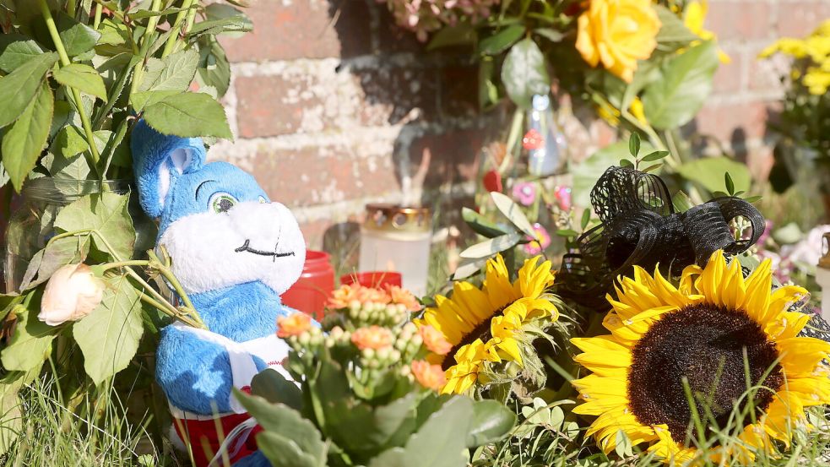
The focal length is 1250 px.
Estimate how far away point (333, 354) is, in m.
0.71
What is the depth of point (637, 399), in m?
0.81
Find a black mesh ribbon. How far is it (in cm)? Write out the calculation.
Location: (648, 235)
Edge pixels: (563, 258), (754, 208)
Size in the image = √((754 − 563)² + (258 − 208)²) = 197 px
Physical size ≈ 13.2 cm
Distance from the camera = focal length × physical size ÷ size in the image = 1250 × 13.2 ÷ 197 = 83.8 cm
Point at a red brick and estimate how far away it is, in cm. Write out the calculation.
Location: (325, 175)
Edge pixels: (254, 171), (394, 173)
Size in the image = √((394 − 254)² + (173 − 171)²) = 140 px
Physical size ≈ 13.4 cm
Distance from the camera = focal length × physical size ÷ size in the image = 1250 × 13.4 ÷ 140 = 119.6 cm
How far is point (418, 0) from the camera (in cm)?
113.1
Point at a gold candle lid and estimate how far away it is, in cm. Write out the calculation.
Location: (397, 218)
Edge pixels: (366, 215), (431, 220)
Size in the image = √((431 − 366)² + (220 − 215)²) = 65 px
Physical size ≈ 5.9 cm
Distance from the camera = focal length × physical size ÷ size in the image = 1250 × 5.9 ÷ 65 = 113.5 cm
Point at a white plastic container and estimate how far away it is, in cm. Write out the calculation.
Location: (398, 243)
Edge pixels: (377, 204), (423, 295)
Size in the image = √((423 − 377)² + (295 − 204)²) = 102 px
Physical size ≈ 9.1 cm
Distance from the camera = focal length × physical size ÷ size in the image = 1250 × 9.1 ÷ 102 = 111.5 cm
